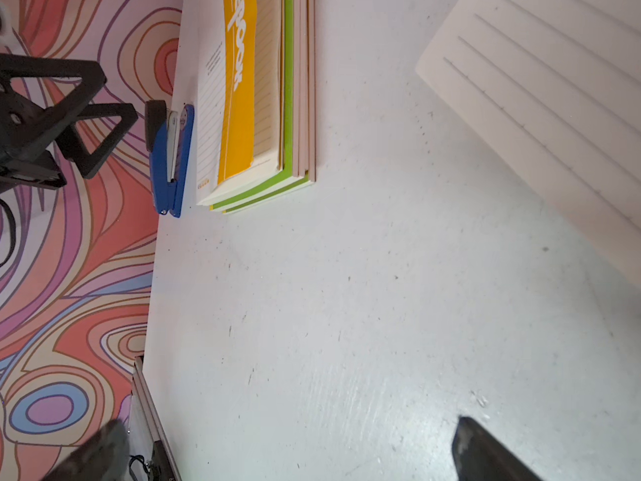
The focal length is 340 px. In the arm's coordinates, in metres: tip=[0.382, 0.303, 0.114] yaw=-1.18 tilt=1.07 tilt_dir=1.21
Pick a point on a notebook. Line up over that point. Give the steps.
Notebook: at (239, 77)
Where the gripper would land: (471, 390)
Gap right in the image ≈ -0.148 m
Gap up in the image ≈ 0.211 m
Image right, in the arm's axes = (cos(yaw), sin(yaw)) = (cos(-1.18), sin(-1.18)) = (0.381, -0.925)
Image up, in the arm's axes = (-sin(yaw), cos(yaw)) = (0.925, 0.381)
Move = gap right * image right + gap up * image up = -0.148 * (0.381, -0.925) + 0.211 * (0.925, 0.381) = (0.139, 0.217) m
New position = tip + move = (0.382, 0.303) + (0.139, 0.217) = (0.521, 0.520) m
Distance to move = sqrt(0.139^2 + 0.217^2) = 0.258 m
Lined up before moving (within 0.02 m)? 0.258 >= 0.02, so no
